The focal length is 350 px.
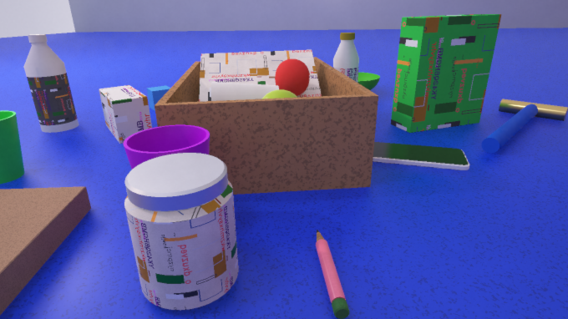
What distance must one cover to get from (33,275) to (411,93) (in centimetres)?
60.3

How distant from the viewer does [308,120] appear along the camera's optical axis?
42.3 centimetres

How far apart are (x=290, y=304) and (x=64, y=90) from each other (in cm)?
65.0

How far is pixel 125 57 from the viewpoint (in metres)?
1.895

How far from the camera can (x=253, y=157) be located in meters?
0.433

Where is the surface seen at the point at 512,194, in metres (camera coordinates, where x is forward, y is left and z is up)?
(0.446, -0.277, -0.043)

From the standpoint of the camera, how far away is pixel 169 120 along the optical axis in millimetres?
404

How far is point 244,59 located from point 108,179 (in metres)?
0.312

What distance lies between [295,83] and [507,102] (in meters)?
0.498

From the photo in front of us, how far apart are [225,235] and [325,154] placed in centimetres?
20.7

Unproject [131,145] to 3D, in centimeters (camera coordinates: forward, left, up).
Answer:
(34.7, 15.3, 1.4)

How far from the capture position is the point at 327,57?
1699mm

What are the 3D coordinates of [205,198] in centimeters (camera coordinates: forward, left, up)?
(24.8, 5.5, -2.7)

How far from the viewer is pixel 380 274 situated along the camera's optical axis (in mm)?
316

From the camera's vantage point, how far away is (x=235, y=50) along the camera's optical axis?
208.4 cm

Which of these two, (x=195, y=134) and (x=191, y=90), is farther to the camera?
(x=191, y=90)

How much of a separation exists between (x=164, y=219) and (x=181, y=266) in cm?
4.0

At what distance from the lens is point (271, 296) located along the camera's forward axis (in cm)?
29.2

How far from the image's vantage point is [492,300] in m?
0.290
